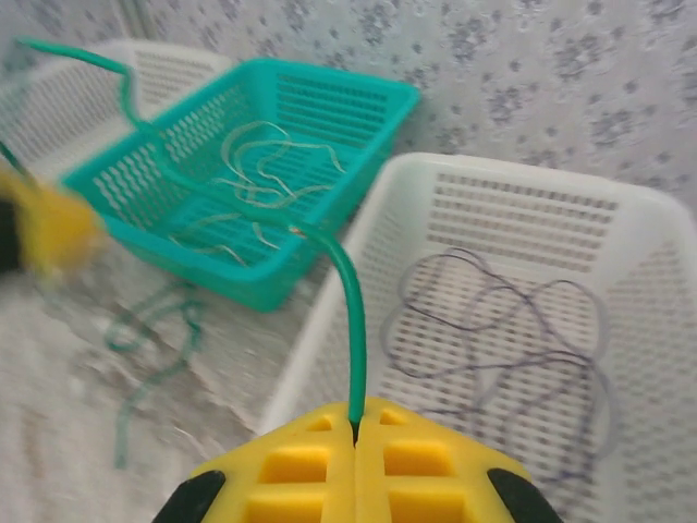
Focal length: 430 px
Does the teal basket seen at 327,105 lie beyond 100 cm of the camera?
a) Yes b) No
b
Does the surface at 244,95 lie beyond 100 cm of the camera?
a) Yes b) No
b
Does the surface at 445,321 lie beyond 60 cm of the camera?
a) No b) Yes
a
Does the surface at 628,199 lie beyond 80 cm of the camera?
a) No b) Yes
a
